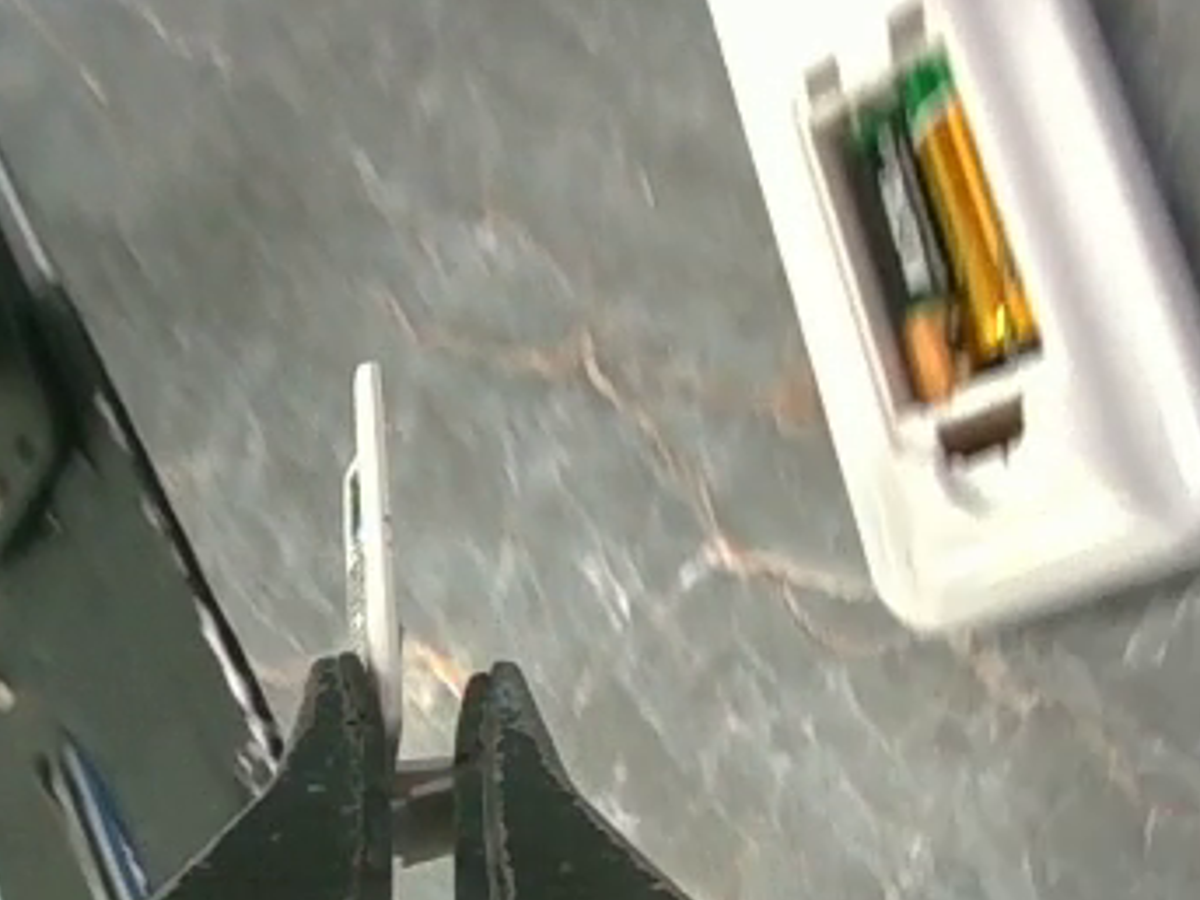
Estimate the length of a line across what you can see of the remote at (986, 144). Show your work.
True size ≈ 4.8 cm
Edges: (769, 213), (1123, 101)
Size in the image = √((1123 - 769)² + (213 - 101)²) = 371 px
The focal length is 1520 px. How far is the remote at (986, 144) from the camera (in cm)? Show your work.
Distance = focal length · true size / size in the image = 1520 · 4.8 / 371 = 19.7 cm
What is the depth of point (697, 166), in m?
0.25
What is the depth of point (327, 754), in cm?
11.6
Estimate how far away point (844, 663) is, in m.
0.23
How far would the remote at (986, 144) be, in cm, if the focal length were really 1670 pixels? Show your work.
Distance = focal length · true size / size in the image = 1670 · 4.8 / 371 = 21.6 cm
